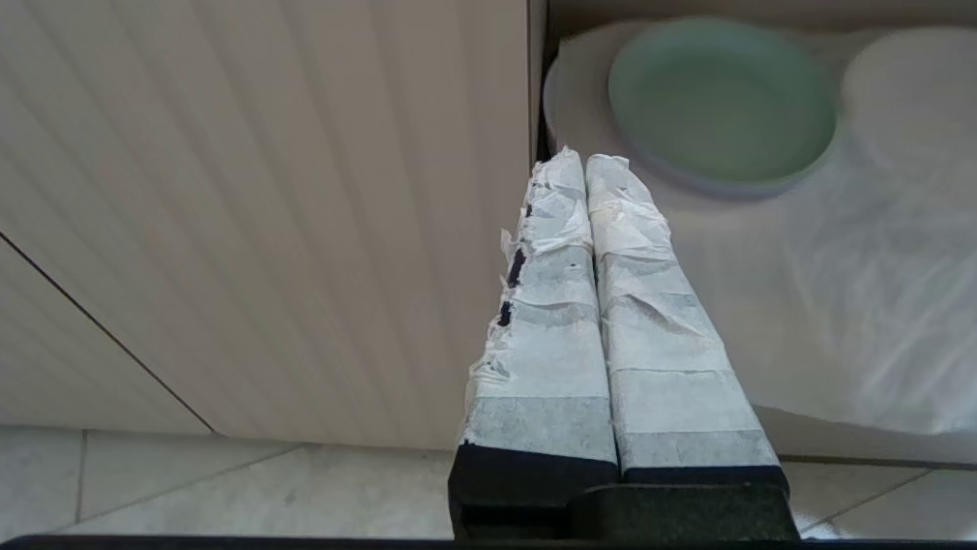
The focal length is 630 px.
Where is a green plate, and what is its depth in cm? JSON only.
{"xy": [721, 96], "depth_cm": 56.2}
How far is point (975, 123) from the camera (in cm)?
54.5
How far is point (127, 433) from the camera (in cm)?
85.5
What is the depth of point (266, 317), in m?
0.534
